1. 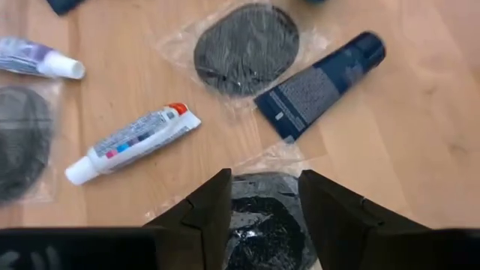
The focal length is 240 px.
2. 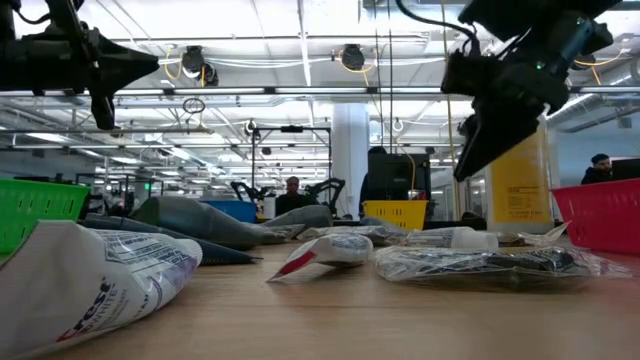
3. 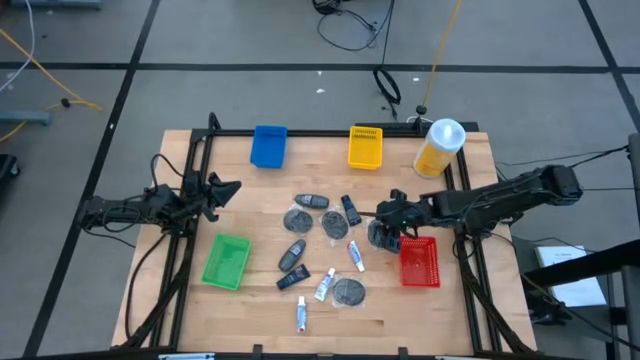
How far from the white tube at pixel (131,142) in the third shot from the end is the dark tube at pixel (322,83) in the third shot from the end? Approximately 15.0 centimeters.
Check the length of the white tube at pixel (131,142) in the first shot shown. It measures roughly 9.8 centimeters.
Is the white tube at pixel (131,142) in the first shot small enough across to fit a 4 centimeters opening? Yes
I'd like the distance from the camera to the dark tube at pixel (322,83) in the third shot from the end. 18.8 centimeters, roughly.
